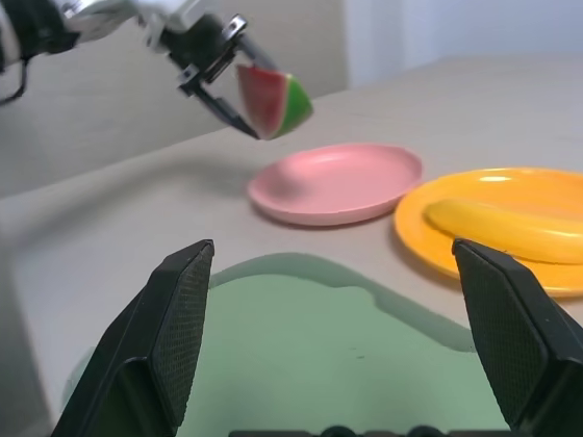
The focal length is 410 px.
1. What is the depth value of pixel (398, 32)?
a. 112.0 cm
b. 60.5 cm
a
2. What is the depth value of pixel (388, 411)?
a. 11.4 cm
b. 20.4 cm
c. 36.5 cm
b
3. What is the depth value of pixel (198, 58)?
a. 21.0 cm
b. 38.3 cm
b
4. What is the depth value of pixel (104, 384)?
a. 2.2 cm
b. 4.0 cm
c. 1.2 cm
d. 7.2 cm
d
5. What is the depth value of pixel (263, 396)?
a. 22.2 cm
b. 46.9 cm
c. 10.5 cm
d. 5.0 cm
a
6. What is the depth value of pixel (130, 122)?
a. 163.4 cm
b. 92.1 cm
b
